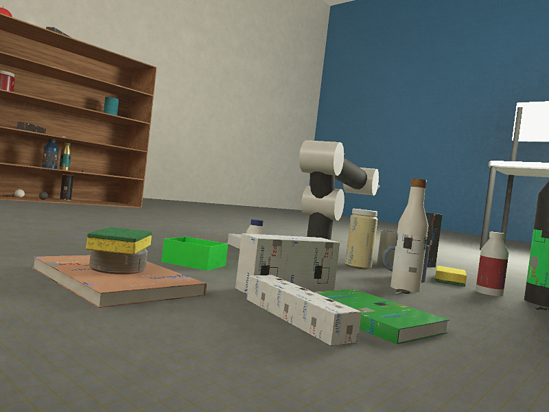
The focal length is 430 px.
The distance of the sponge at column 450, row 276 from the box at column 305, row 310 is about 62.4 cm.
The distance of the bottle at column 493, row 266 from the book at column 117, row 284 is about 78.4 cm.
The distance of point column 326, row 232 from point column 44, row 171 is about 171.1 cm.
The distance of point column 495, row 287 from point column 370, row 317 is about 52.3 cm.
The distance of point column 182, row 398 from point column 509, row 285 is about 105.0 cm.
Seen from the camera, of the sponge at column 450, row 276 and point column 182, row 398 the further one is the sponge at column 450, row 276.
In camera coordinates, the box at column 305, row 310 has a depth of 54.2 cm.
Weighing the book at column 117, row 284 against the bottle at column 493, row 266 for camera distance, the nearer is the book.
